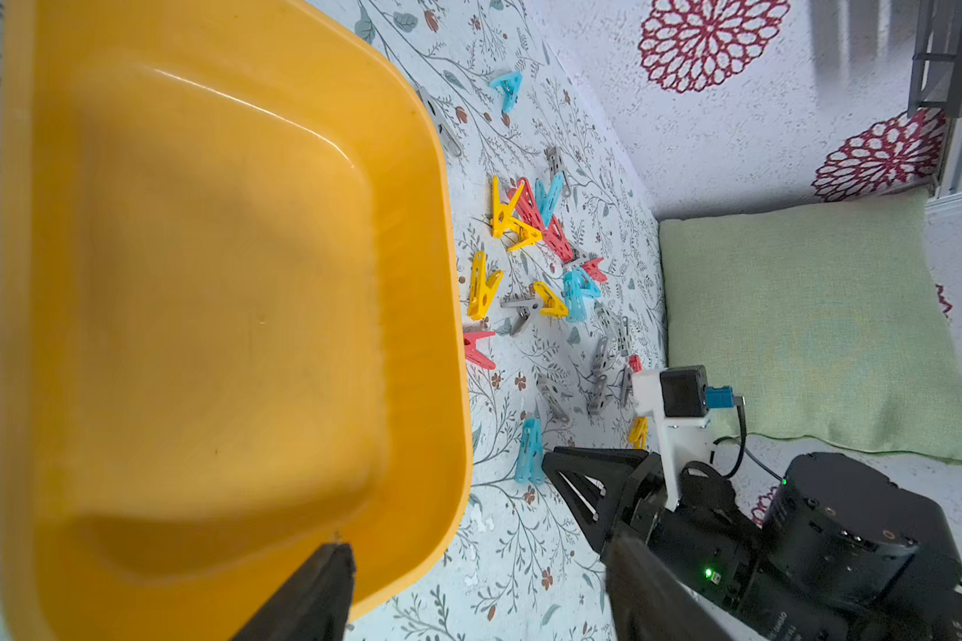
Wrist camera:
Centering the claw on the teal clothespin located at <507, 82> means moving it 2.0 cm right and 13.2 cm up.
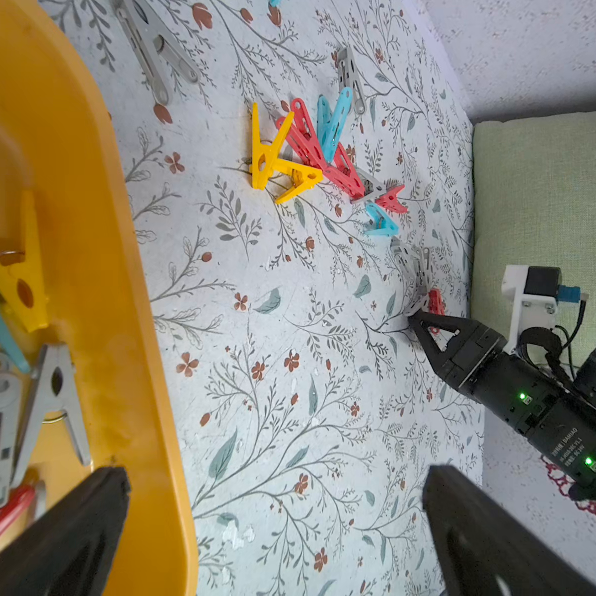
Centering the claw on the grey clothespin located at <153, 40> means moving it 7.6 cm left and 12.5 cm up.
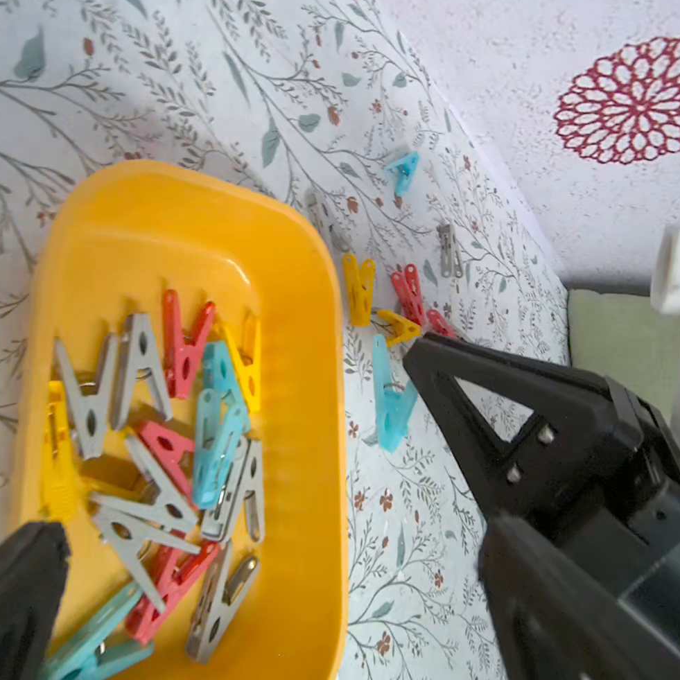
Centering the claw on the teal clothespin located at <84, 663> means moving it 8.8 cm left and 14.7 cm down.
